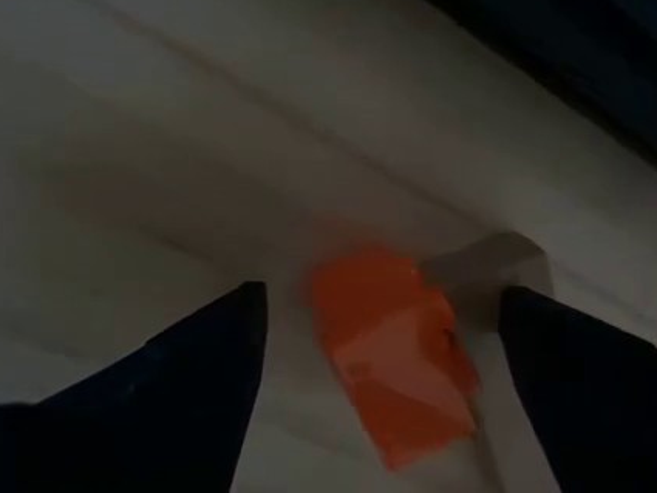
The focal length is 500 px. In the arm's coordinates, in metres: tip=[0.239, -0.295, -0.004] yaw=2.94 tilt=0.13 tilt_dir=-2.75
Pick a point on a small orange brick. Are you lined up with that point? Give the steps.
Small orange brick: at (393, 346)
Going straight down, the gripper lands at: (389, 302)
Error right in the image ≈ -0.003 m
Error up in the image ≈ 0.001 m
Image right, in the arm's axes = (cos(yaw), sin(yaw)) = (cos(2.94), sin(2.94)) = (-0.980, 0.200)
Image up, in the arm's axes = (-sin(yaw), cos(yaw)) = (-0.200, -0.980)
Move = error right × image right + error up × image up = -0.003 × (-0.980, 0.200) + 0.001 × (-0.200, -0.980) = (0.003, -0.002) m
New position = tip + move = (0.239, -0.295) + (0.003, -0.002) = (0.242, -0.297) m
Length of the move = √(0.003² + (-0.002)²) = 0.004 m
Lined up (within 0.02 m)? 0.004 < 0.02, so yes
